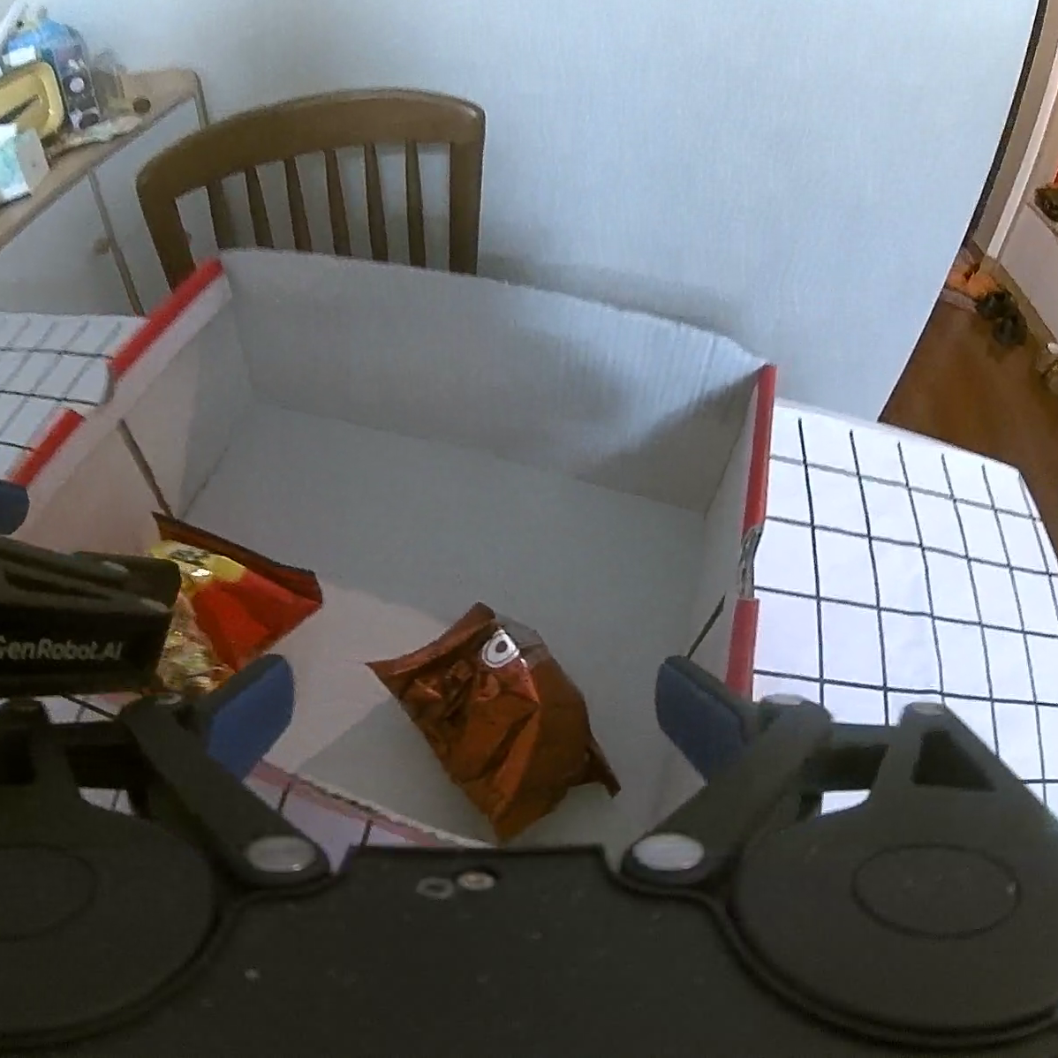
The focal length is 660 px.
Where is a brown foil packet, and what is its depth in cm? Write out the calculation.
Pixel: (499, 713)
Edges: (442, 635), (563, 798)
Apparent span = √((563 − 442)² + (798 − 635)²) = 203 px
Actual span ≈ 7.3 cm
Depth = focal length × actual span ÷ apparent span = 660 × 7.3 ÷ 203 = 23.7 cm
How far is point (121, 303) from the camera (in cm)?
79.2
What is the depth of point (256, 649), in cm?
26.1
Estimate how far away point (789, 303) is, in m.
1.011
